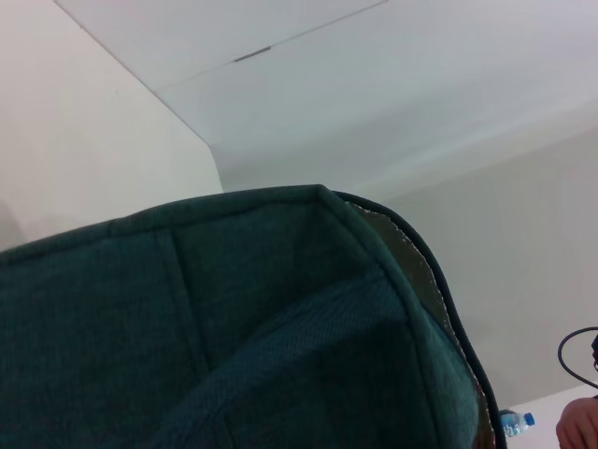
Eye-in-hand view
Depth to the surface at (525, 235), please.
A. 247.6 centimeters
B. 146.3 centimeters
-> B
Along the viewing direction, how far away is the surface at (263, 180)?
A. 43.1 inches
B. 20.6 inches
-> A
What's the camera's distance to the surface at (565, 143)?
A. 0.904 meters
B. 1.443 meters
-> B
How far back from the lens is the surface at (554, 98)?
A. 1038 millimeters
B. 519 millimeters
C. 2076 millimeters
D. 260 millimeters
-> A
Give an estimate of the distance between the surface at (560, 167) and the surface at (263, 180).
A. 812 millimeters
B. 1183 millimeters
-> A
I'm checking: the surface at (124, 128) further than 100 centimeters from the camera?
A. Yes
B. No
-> B
